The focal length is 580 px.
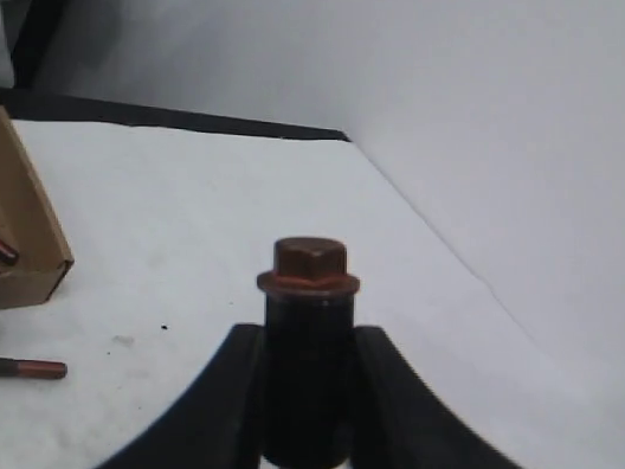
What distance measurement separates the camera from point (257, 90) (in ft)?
3.188

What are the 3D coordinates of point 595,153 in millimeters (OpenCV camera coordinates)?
(310, -89, 649)

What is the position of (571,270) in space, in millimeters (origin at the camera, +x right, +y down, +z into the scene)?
(295, 41, 680)

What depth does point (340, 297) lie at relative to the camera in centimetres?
10.9

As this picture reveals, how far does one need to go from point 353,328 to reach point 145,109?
1.655 ft

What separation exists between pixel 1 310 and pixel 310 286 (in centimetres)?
29.5

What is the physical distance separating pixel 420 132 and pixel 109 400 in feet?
1.842

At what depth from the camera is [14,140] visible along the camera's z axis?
40.4 cm

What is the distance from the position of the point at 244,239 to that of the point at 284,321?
0.408 meters

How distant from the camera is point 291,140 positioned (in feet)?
2.291

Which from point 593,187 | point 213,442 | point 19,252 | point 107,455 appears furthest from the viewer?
point 593,187

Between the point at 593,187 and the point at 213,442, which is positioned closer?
the point at 213,442

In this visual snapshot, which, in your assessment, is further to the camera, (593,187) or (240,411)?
(593,187)

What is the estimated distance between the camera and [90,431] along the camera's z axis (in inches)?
12.70

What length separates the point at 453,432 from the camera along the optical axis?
0.263 feet

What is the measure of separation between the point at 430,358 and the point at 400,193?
0.286 metres

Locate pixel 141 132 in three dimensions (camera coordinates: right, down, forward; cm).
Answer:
(-15.9, -9.5, 53.7)

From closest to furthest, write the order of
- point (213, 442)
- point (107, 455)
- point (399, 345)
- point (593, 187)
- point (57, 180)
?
1. point (213, 442)
2. point (107, 455)
3. point (57, 180)
4. point (399, 345)
5. point (593, 187)

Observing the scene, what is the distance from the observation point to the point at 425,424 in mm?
81

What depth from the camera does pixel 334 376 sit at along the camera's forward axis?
11.0 cm

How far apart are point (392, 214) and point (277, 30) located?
15.97 inches

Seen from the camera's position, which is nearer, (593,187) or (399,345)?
(399,345)

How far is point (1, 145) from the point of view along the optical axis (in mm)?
410
